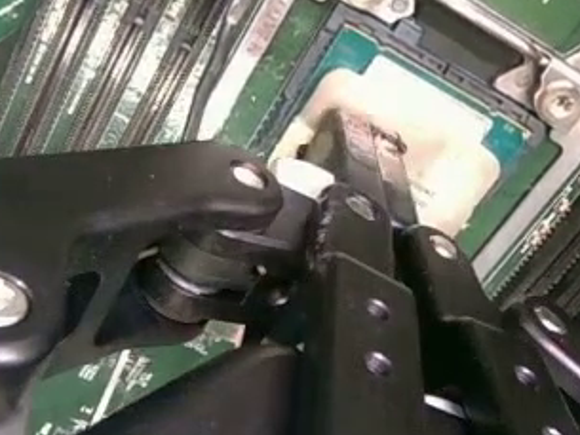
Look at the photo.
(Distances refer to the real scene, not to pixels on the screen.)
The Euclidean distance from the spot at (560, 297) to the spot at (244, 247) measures 102 mm.
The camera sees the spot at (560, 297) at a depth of 179 mm.
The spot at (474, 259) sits 174 mm from the camera.
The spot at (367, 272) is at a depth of 99 mm.
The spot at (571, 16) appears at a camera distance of 148 mm.
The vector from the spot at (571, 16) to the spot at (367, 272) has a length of 82 mm.
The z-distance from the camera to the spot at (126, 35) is 150 mm.
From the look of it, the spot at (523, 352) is 102 mm from the camera.
